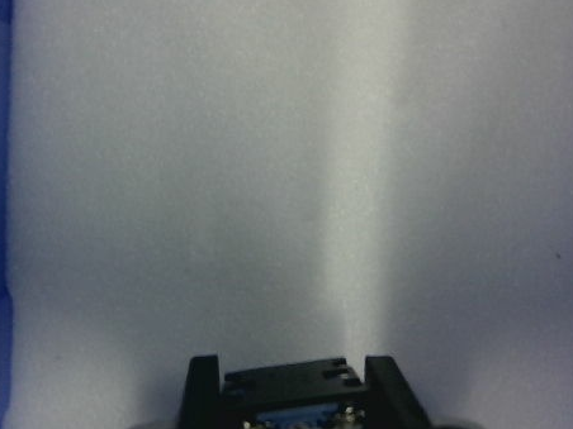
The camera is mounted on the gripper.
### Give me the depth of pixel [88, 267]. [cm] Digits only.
17.0

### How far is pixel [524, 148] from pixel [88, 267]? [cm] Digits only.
13.3

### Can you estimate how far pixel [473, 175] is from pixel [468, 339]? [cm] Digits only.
5.0

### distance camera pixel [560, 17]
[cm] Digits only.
17.2

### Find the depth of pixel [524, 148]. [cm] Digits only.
17.8

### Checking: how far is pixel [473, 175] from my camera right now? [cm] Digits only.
17.8

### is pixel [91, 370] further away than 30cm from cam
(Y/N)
N

